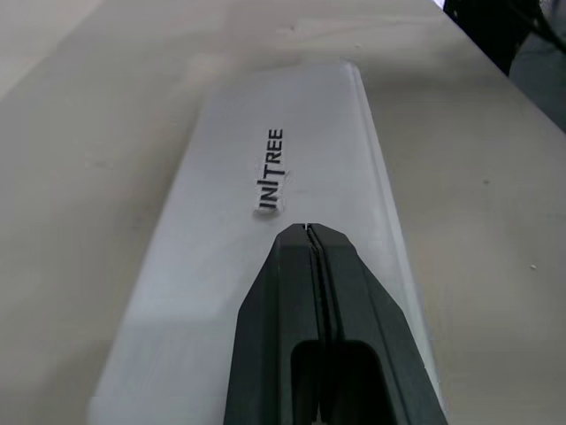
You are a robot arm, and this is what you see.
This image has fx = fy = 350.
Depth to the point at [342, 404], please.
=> 0.063 m
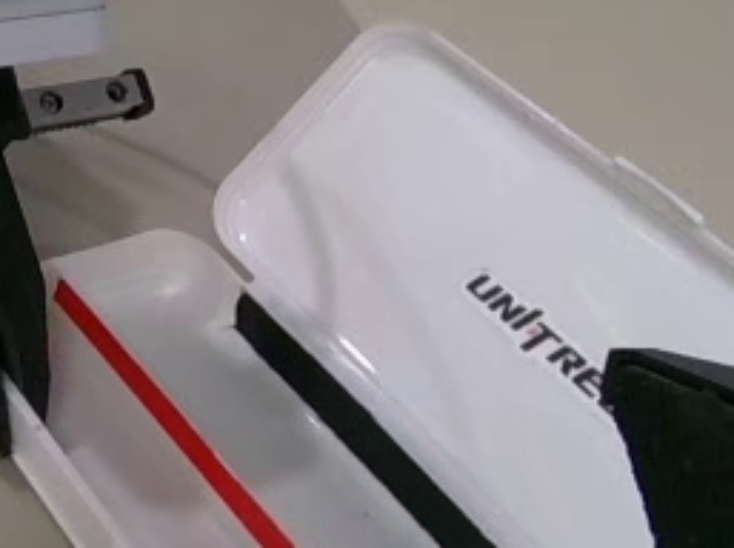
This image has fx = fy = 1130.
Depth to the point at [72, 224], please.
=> 0.340 m
